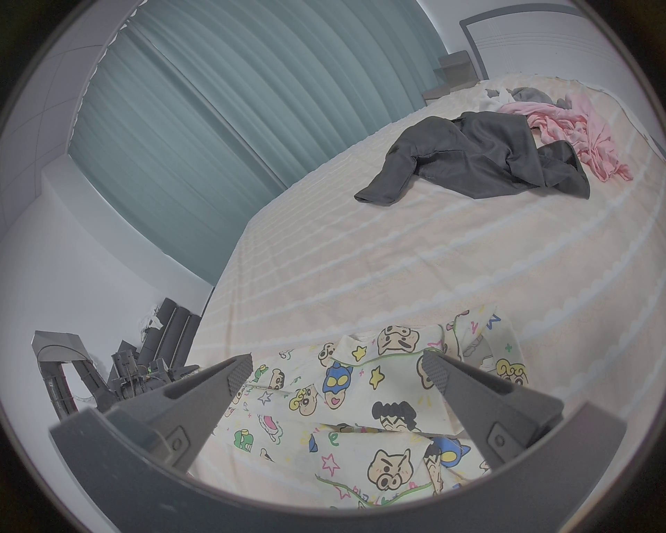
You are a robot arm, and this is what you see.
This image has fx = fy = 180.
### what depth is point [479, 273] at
About 19.5 cm

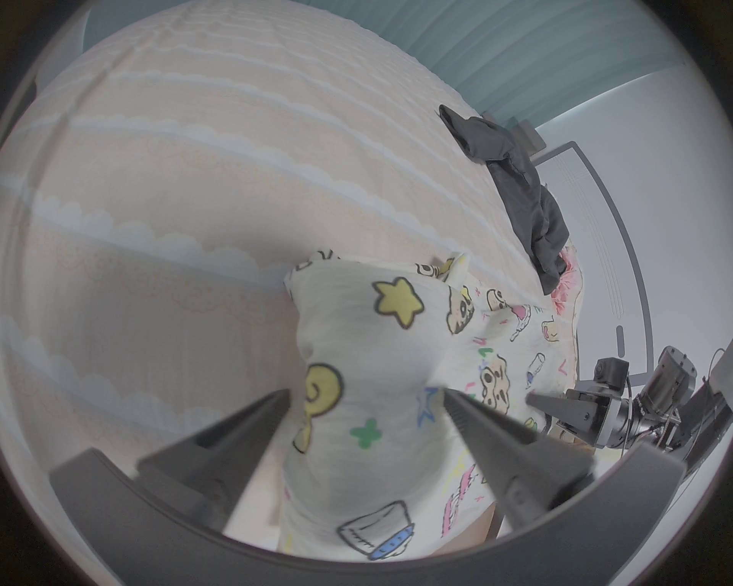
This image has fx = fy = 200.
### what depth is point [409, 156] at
About 19.4 cm

